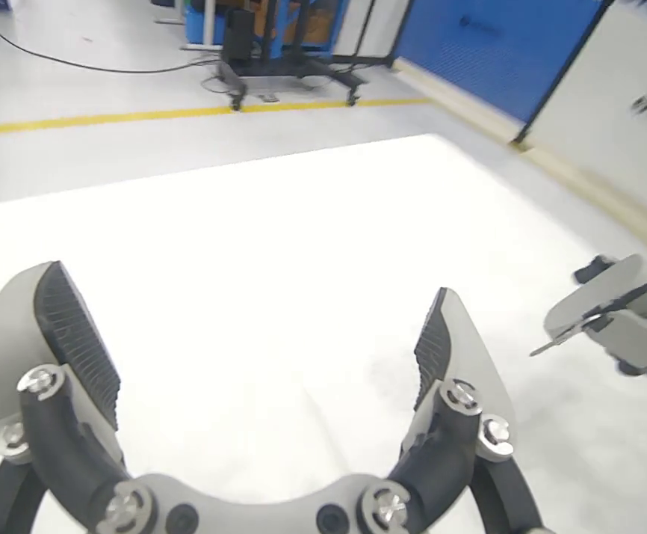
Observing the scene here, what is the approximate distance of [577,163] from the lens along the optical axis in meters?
3.024

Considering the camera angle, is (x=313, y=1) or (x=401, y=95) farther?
(x=401, y=95)

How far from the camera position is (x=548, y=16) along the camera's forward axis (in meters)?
2.831

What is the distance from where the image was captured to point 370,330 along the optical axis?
1.282ft

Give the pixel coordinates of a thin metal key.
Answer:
(549,345)

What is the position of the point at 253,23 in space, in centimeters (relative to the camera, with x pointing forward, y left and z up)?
(219.2, 43.0, 152.3)

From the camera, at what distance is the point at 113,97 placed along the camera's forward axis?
80.13 inches

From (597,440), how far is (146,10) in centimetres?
451.1

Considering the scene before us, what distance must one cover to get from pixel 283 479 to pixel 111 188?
384mm

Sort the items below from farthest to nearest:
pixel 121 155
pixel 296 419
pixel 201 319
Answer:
pixel 121 155 > pixel 201 319 > pixel 296 419

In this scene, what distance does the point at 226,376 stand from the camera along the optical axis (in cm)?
30.3

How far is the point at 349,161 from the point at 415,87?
11.413ft

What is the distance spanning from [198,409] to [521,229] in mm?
603

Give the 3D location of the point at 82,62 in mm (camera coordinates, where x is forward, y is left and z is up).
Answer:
(2239, 1663, 1438)

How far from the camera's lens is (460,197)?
0.665m

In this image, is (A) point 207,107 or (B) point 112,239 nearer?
(B) point 112,239

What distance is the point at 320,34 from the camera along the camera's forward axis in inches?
121.79

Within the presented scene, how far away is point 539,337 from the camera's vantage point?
47.5 centimetres
